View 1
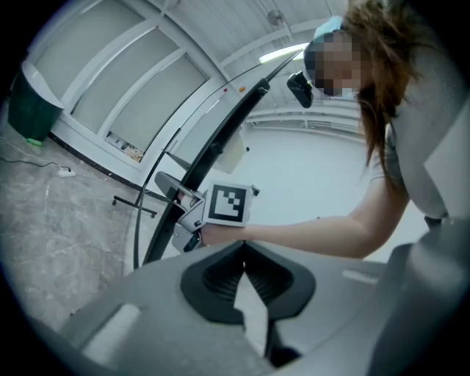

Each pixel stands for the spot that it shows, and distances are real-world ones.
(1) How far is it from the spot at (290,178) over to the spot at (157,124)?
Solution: about 234 cm
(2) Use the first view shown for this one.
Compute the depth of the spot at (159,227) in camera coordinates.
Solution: about 19 cm
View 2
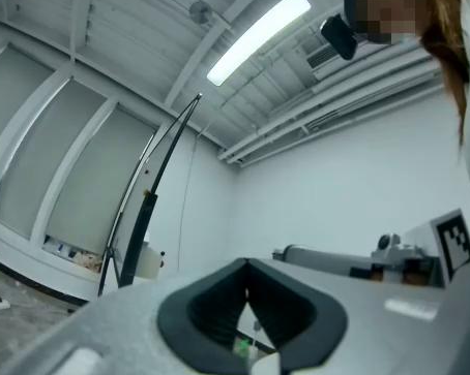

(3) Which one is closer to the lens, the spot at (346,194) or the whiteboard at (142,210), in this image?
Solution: the whiteboard at (142,210)
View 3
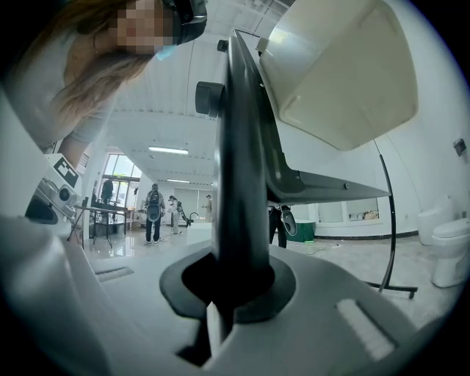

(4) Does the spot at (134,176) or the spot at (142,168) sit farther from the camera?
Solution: the spot at (134,176)
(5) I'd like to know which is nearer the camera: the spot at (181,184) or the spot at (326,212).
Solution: the spot at (326,212)
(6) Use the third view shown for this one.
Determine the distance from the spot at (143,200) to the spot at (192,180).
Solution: about 332 cm
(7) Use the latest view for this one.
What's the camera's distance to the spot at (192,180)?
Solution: about 624 cm
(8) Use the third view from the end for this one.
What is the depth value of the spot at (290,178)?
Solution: about 158 cm
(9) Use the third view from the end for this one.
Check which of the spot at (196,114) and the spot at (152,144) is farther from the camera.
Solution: the spot at (196,114)
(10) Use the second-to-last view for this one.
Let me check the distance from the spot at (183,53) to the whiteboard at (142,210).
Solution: about 189 cm
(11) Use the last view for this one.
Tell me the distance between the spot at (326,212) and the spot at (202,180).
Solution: about 586 cm
